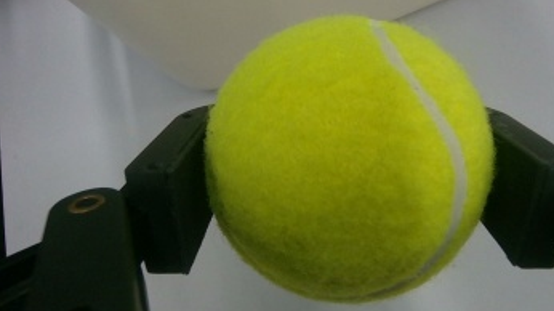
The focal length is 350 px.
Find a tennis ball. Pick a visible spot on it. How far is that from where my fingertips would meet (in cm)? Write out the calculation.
Where the fingertips would meet: pixel (340, 154), depth ≈ 11.2 cm
Tennis ball: pixel (349, 143), depth ≈ 6.3 cm
Ahead = object depth - fingertip depth = 6.3 - 11.2 = -4.9 cm
Right of the fingertips ≈ -0.2 cm
Down from the fingertips ≈ -0.5 cm
Total distance = sqrt(ahead^2 + right^2 + down^2) = sqrt((-4.9)^2 + (-0.2)^2 + (-0.5)^2) = 4.9 cm
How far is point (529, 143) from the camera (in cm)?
7.7
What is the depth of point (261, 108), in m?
0.068
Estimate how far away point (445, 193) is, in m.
0.065
